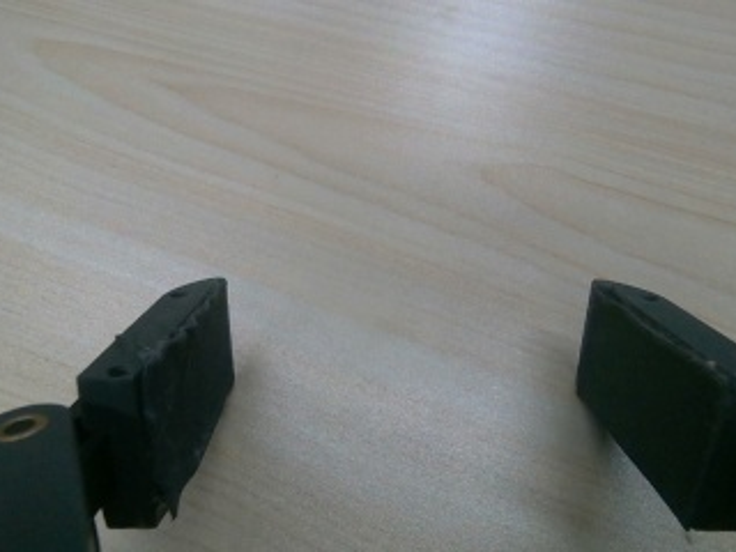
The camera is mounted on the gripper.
Prompt: Can you tell how far the spot at pixel [141, 511] is from the camera? Answer in a sentence.
Response: In this image, the depth of the spot at pixel [141, 511] is roughly 6.5 centimetres.

Prompt: i need the depth for the spot at pixel [562, 171]
Answer in a sentence.
Response: Measured from the camera, the spot at pixel [562, 171] is 13.5 centimetres away.

Prompt: Is the spot at pixel [493, 309] out past 21 centimetres from the camera? (Y/N)
Response: N

Prompt: Let me know the depth of the spot at pixel [258, 159]. Answer in a sentence.
Response: The spot at pixel [258, 159] lies at roughly 13.4 centimetres from the camera.

Prompt: Tell me how far into the scene the spot at pixel [157, 465] sits, measured from the camera. Answer in a sentence.
Response: The camera is separated from the spot at pixel [157, 465] by 6.4 centimetres.

Prompt: Estimate the camera's range to the spot at pixel [320, 150]. Answer in a sentence.
Response: The camera is separated from the spot at pixel [320, 150] by 13.6 centimetres.

Prompt: Guess how far the spot at pixel [350, 477] is from the lens. Answer in a sentence.
Response: The picture puts the spot at pixel [350, 477] at a depth of 9.6 centimetres.

